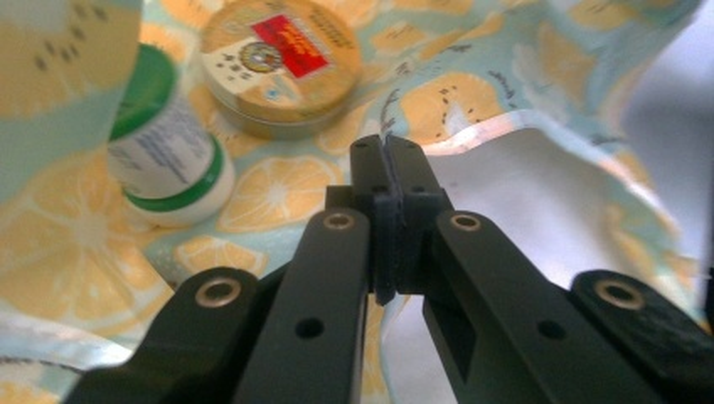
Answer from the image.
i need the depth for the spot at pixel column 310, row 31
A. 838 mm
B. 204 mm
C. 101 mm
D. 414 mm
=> B
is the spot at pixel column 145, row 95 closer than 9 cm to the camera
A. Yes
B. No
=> B
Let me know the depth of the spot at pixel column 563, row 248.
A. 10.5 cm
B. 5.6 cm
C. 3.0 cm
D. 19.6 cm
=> D
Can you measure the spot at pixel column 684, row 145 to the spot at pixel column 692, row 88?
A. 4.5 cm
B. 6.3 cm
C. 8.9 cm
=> B
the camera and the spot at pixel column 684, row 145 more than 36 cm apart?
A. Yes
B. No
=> B
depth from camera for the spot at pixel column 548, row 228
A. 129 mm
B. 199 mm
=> B
